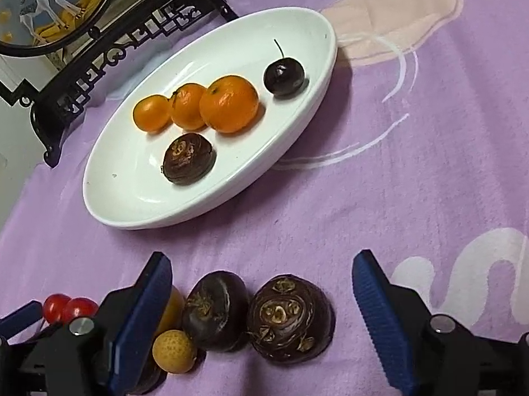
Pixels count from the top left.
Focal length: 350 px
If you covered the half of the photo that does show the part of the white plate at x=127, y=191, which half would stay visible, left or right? right
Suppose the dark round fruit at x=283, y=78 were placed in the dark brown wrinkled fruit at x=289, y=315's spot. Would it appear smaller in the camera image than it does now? no
